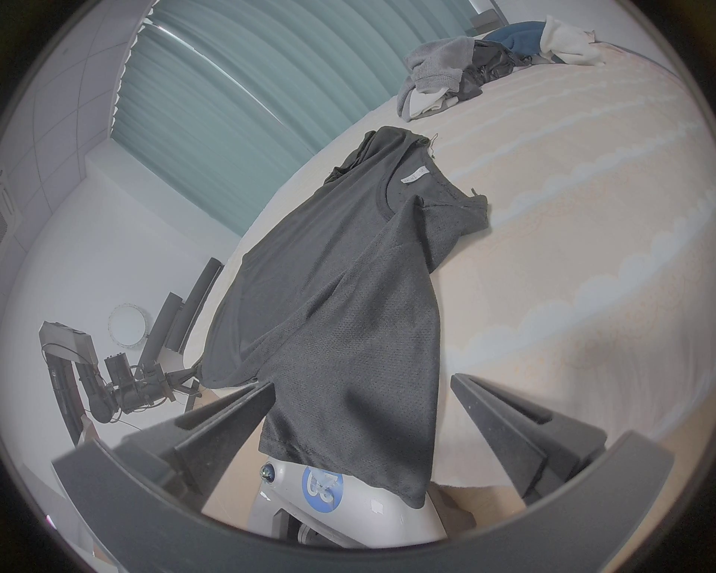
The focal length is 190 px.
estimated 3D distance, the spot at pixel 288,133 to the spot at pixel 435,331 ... 77 inches
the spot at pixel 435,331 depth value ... 4 inches
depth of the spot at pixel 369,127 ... 22 inches
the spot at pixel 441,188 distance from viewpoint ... 6 inches
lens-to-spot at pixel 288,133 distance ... 53 inches
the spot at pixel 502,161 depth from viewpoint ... 5 inches
